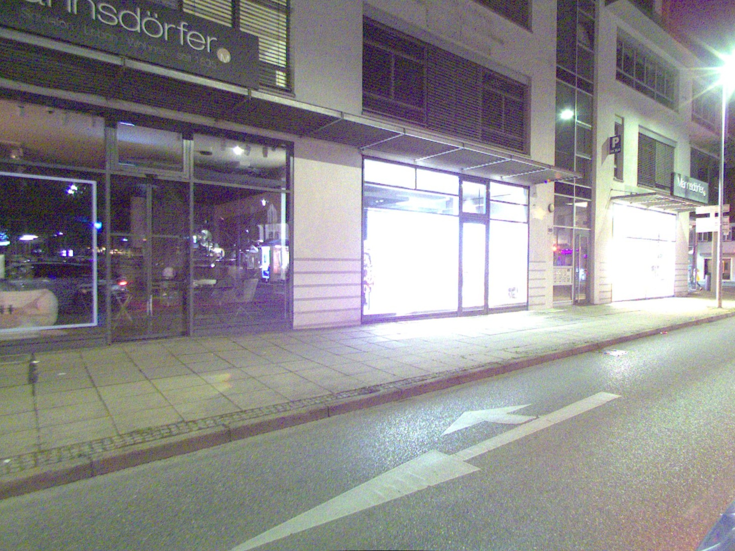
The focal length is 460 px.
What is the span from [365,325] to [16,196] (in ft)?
47.2

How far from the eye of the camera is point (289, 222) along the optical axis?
8678 mm

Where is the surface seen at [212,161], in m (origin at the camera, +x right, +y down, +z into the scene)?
(-3.58, -2.53, 10.69)

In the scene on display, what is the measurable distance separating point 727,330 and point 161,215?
1542 cm

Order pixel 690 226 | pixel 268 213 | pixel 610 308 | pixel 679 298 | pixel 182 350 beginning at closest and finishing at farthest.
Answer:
pixel 182 350, pixel 268 213, pixel 610 308, pixel 679 298, pixel 690 226

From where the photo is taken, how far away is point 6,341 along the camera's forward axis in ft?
20.7

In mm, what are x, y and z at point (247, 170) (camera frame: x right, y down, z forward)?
(-3015, -2556, 11598)

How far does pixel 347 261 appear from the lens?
9.47 meters

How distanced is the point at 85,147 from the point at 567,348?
997 cm

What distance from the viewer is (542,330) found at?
9.36 metres

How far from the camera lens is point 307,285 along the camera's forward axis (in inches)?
353

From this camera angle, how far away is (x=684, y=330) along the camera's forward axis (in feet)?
34.1

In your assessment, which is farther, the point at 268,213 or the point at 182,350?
the point at 268,213

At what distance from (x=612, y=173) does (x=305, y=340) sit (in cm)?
1369

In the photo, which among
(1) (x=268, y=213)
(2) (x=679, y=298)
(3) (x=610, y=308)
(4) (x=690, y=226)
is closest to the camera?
(1) (x=268, y=213)

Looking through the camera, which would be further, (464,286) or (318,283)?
(464,286)

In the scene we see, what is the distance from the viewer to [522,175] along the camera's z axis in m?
12.4

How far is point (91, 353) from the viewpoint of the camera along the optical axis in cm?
641

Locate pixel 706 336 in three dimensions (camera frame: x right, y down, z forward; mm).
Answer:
(7235, 1245, 9458)

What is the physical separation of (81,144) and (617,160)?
665 inches

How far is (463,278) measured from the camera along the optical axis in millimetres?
11979

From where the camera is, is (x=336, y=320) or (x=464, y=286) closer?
(x=336, y=320)

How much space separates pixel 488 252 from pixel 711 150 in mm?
17834
